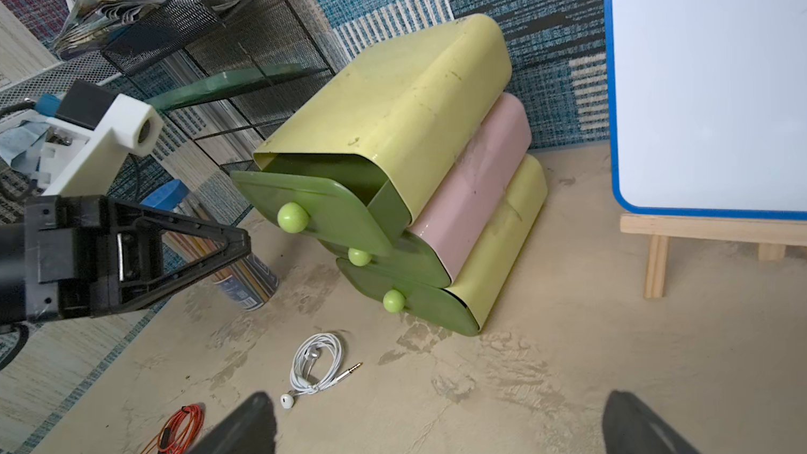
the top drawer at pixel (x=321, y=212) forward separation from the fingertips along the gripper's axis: 19.2 cm
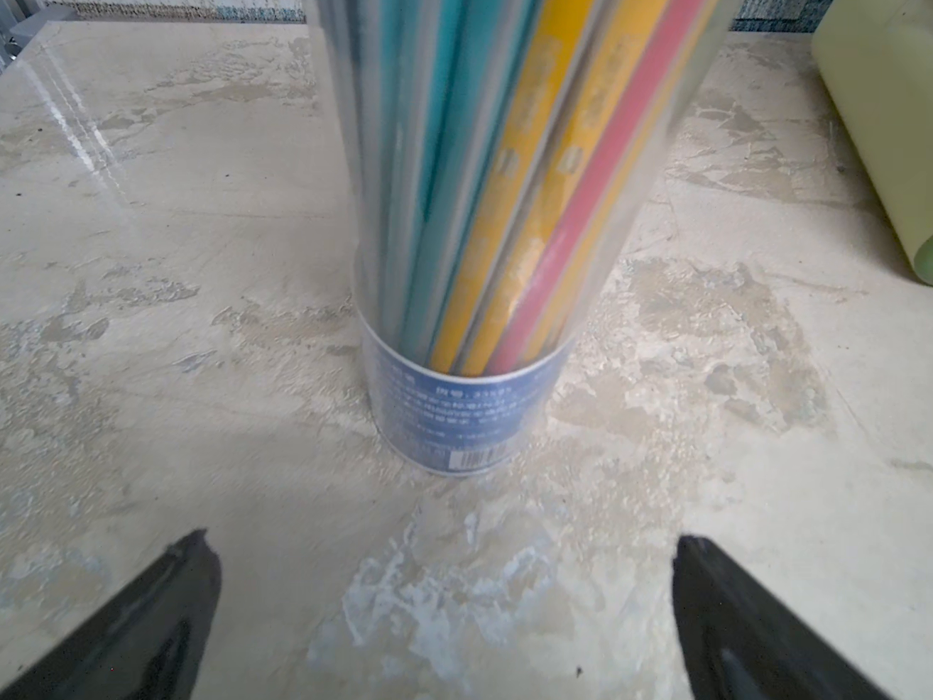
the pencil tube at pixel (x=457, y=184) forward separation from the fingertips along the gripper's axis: 1.2 cm
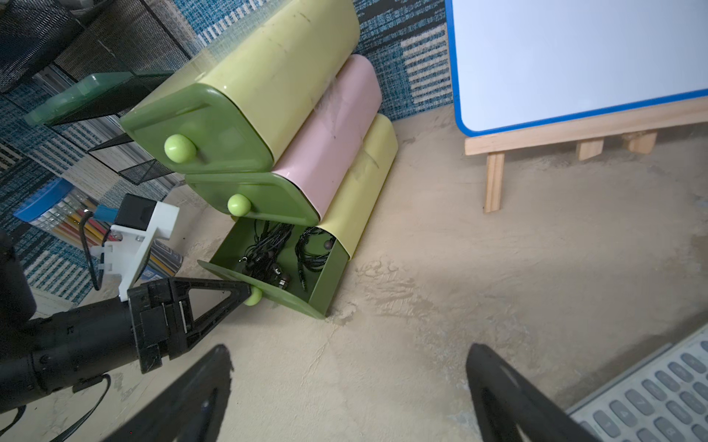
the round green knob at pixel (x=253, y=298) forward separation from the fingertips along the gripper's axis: 16.6 cm
